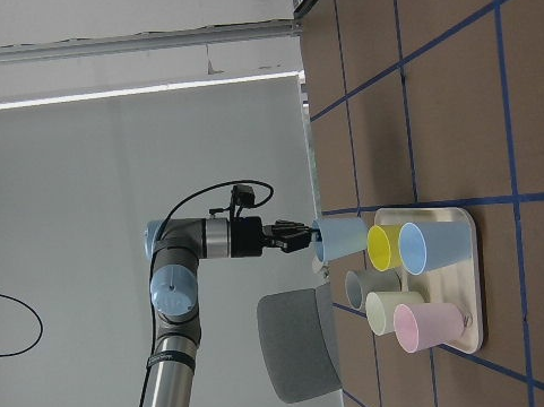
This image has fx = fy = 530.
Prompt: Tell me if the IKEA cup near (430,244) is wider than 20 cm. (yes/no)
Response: No.

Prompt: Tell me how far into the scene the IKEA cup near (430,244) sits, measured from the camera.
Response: ~728 mm.

